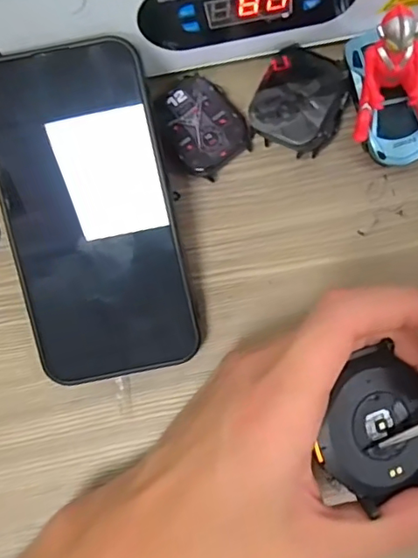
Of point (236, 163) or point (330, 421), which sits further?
point (236, 163)

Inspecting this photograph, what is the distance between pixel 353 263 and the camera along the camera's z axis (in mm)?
255

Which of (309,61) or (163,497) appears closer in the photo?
(163,497)

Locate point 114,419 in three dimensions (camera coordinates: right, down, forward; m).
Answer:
(-0.043, 0.064, 0.261)

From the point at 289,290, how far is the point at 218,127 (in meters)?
0.09

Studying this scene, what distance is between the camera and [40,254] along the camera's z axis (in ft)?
0.81

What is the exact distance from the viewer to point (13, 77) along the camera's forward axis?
0.743ft

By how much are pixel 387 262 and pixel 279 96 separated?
9.6 centimetres

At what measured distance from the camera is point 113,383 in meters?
0.26

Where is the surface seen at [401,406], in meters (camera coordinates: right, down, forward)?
(0.070, 0.046, 0.192)

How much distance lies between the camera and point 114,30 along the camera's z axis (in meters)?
0.22

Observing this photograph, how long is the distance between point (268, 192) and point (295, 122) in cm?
3.9

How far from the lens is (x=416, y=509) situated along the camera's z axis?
0.614 ft

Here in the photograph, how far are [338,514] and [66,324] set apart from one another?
0.458 ft

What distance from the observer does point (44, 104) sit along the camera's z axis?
0.761 ft

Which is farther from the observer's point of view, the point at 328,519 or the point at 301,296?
the point at 301,296

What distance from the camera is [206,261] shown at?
264mm

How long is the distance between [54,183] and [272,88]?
10.9 cm

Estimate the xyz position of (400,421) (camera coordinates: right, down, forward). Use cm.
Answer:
(6.9, 5.1, 19.1)

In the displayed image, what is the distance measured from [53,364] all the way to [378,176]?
0.18 m

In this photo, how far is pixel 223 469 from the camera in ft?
0.61
